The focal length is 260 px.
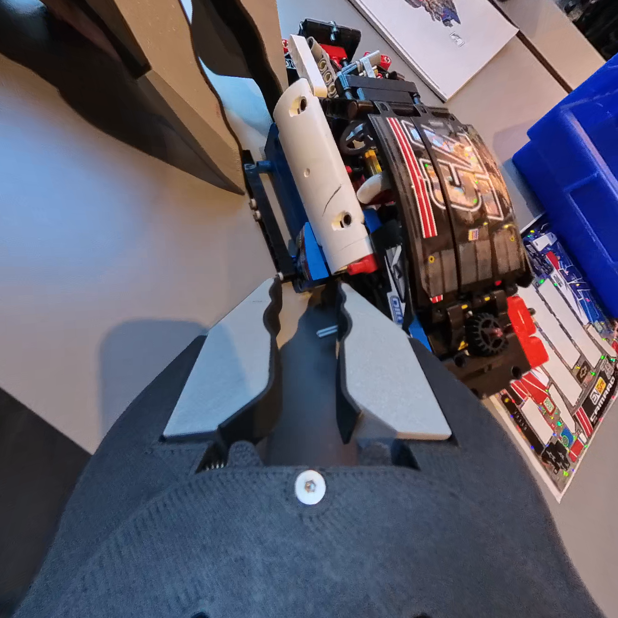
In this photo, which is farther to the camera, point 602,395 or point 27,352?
point 602,395

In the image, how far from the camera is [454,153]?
0.121m

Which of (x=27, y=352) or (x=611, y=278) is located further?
(x=611, y=278)

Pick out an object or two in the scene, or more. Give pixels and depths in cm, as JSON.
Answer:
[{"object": "blue bin", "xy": [575, 187], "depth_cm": 21.6}, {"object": "instruction booklet", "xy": [441, 36], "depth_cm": 26.6}, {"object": "short grey axle", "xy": [326, 332], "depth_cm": 13.9}, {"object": "sticker sheet", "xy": [568, 384], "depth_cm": 20.8}]

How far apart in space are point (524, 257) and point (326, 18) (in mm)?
256

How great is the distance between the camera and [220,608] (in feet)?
0.121

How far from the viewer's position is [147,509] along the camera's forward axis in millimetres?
47

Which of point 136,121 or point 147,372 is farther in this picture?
point 136,121

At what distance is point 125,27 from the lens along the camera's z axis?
0.306 ft

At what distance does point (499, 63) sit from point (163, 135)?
37.9 centimetres

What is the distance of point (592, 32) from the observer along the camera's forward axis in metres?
1.213

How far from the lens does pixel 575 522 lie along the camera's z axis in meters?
0.179

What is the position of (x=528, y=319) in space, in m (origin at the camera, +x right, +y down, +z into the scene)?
(0.119, 0.005, 0.140)

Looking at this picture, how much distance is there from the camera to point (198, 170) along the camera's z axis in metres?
0.153

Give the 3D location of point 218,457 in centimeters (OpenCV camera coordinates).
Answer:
(-2.2, 3.6, 6.3)

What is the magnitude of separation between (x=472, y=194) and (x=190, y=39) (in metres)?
0.139

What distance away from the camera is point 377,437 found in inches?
2.59

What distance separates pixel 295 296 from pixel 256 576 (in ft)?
0.409
